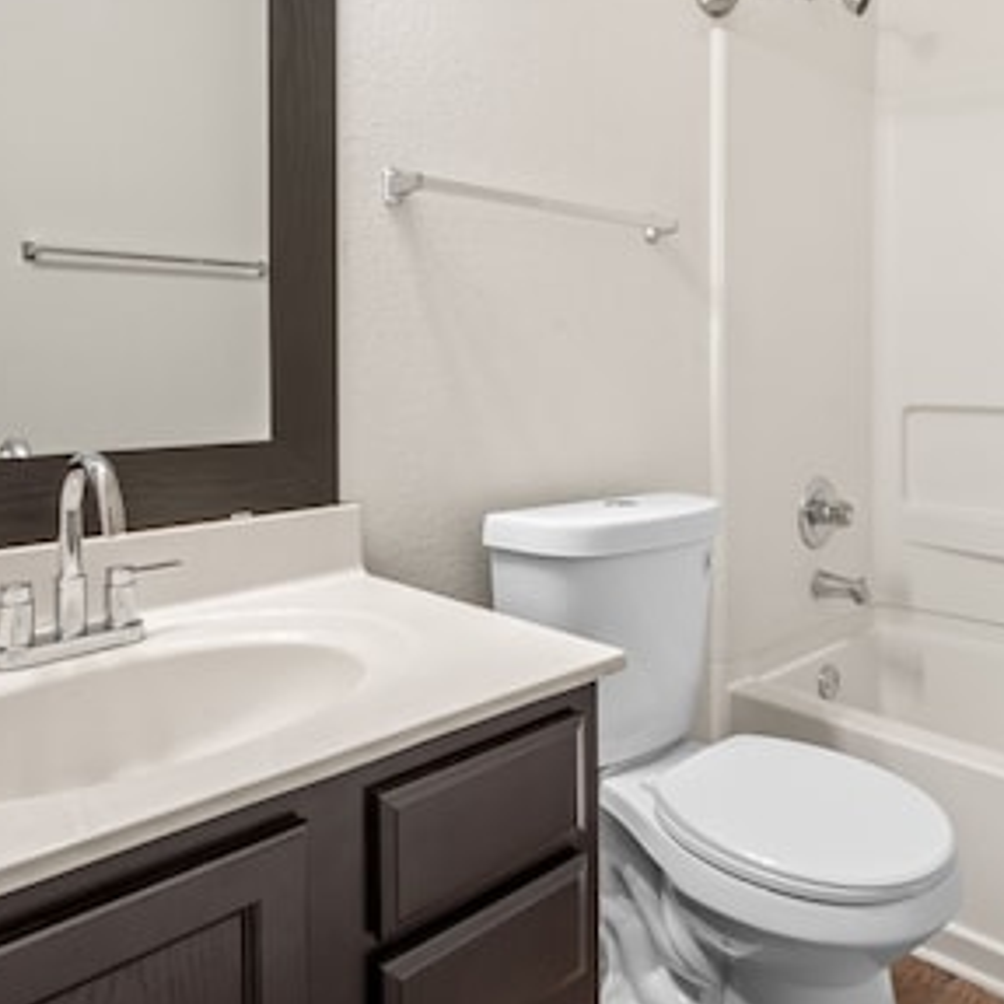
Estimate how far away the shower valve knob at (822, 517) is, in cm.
213.1
